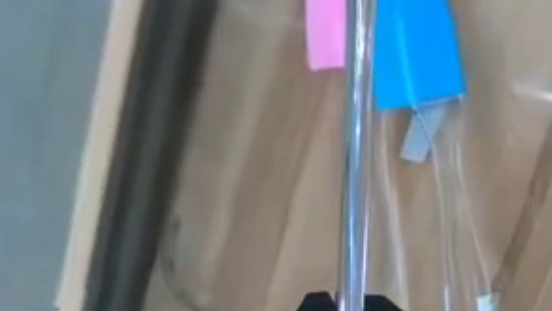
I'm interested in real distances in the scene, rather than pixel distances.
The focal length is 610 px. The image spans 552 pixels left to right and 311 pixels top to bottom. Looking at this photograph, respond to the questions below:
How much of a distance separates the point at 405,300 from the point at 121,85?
0.454ft

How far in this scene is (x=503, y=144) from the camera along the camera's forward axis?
0.217 m

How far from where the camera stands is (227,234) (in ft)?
0.822

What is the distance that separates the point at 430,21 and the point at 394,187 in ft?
0.199

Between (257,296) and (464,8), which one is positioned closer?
(464,8)

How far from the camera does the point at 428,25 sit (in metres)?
0.207

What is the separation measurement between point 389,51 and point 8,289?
1325mm

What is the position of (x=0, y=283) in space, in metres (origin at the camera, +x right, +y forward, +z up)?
(-0.605, 1.334, -0.283)

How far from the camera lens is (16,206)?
1.297 meters

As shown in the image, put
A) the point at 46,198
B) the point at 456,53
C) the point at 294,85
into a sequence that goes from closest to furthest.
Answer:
the point at 456,53 < the point at 294,85 < the point at 46,198

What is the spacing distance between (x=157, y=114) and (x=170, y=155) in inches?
0.70

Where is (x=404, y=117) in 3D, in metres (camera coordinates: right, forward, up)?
(0.046, 0.222, 0.013)

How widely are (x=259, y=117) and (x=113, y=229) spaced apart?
0.077 m

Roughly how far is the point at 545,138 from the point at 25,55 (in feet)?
3.955

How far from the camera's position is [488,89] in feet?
0.709

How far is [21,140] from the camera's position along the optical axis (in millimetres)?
1272

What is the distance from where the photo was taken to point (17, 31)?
4.083 feet

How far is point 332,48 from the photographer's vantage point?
22.4 centimetres

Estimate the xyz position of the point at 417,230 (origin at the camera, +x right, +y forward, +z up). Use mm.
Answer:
(53, 227, -29)

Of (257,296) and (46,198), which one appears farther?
(46,198)

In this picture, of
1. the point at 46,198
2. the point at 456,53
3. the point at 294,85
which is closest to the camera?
the point at 456,53

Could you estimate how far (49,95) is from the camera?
48.79 inches

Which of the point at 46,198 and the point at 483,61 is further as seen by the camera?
the point at 46,198
